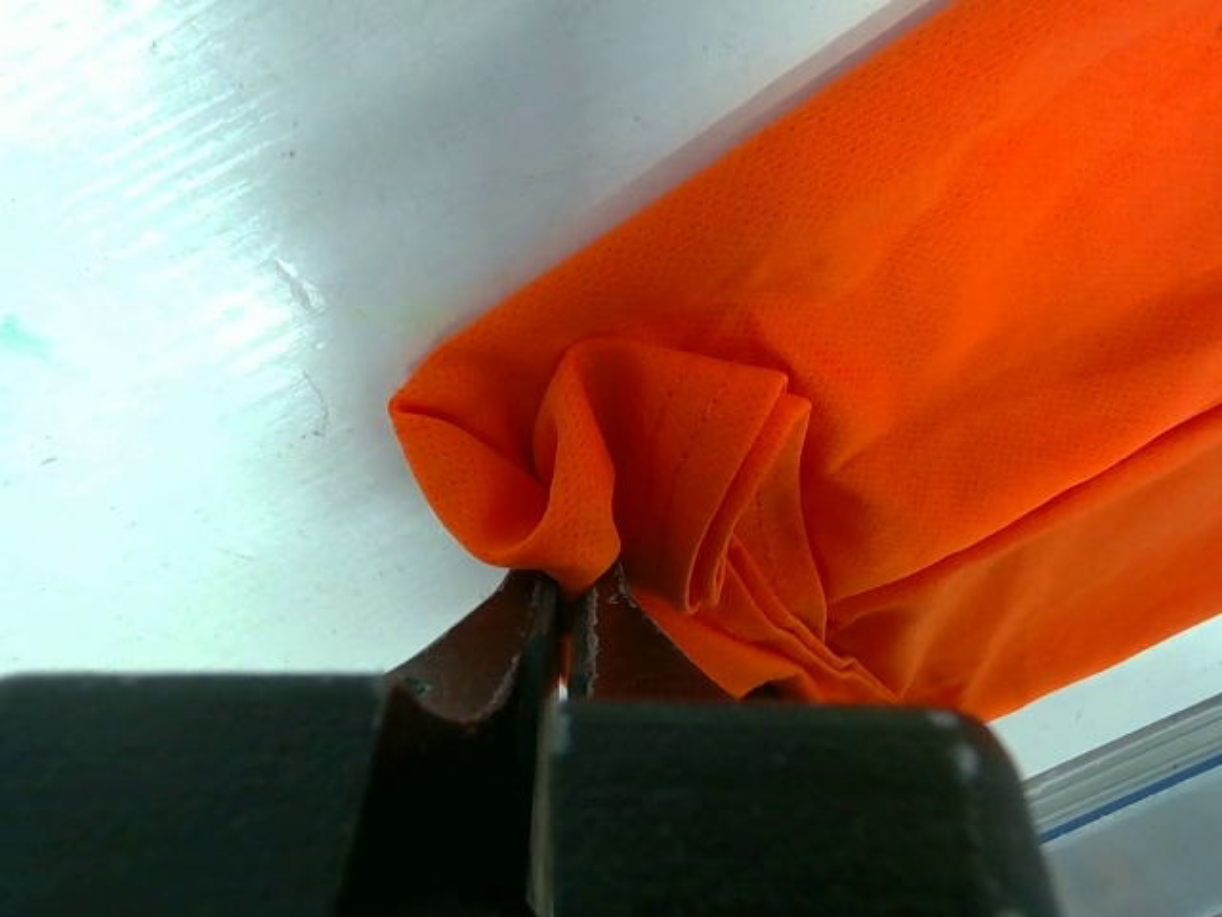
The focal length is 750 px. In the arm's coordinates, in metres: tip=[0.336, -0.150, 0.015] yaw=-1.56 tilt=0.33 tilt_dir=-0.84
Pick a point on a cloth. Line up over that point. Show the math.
Cloth: pixel (875, 396)
Spot straight below the gripper: (572, 534)
Error right in the picture ~ 0.058 m
Error up in the picture ~ 0.028 m
Picture right, in the arm's axes = (cos(yaw), sin(yaw)) = (cos(-1.56), sin(-1.56)) = (0.011, -1.000)
Picture up, in the arm's axes = (-sin(yaw), cos(yaw)) = (1.000, 0.011)
Move = error right * picture right + error up * picture up = 0.058 * (0.011, -1.000) + 0.028 * (1.000, 0.011) = (0.029, -0.058) m
New position = tip + move = (0.336, -0.150) + (0.029, -0.058) = (0.365, -0.208) m
Distance to move = sqrt(0.029**2 + (-0.058)**2) = 0.065 m
Lined up already (within 0.02 m)? 0.065 >= 0.02, so no
